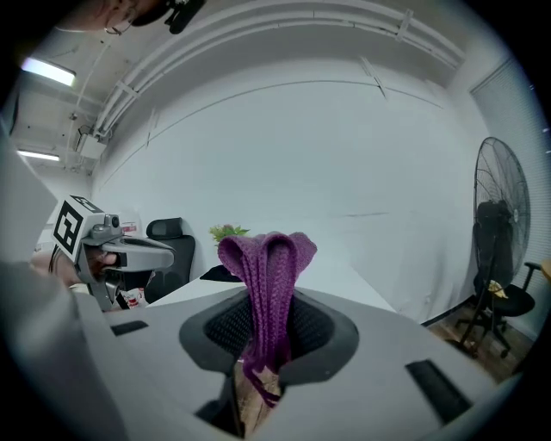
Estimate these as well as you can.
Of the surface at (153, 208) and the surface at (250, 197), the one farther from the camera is the surface at (153, 208).
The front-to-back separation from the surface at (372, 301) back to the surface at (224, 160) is 51 centimeters.
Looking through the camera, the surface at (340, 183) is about 73 centimeters away.
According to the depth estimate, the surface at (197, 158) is 91 centimeters from the camera.
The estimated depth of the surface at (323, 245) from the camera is 76 centimeters.
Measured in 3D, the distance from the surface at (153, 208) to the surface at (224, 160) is 91 centimeters.
